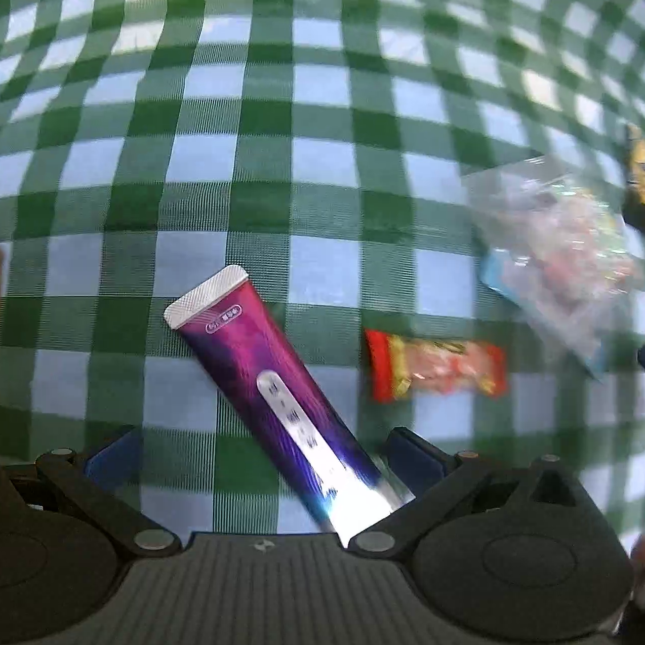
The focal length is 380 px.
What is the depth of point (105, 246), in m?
0.172
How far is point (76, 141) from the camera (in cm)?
18.1
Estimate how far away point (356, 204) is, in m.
0.175
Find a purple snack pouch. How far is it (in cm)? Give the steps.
Position in the image: (222, 318)
Edges: (250, 430), (316, 384)
Apparent size = sqrt((316 - 250)^2 + (430 - 384)^2) = 80 px
Physical size: about 3.4 cm
Distance from the camera = focal length * physical size / apparent size = 380 * 3.4 / 80 = 16.1 cm
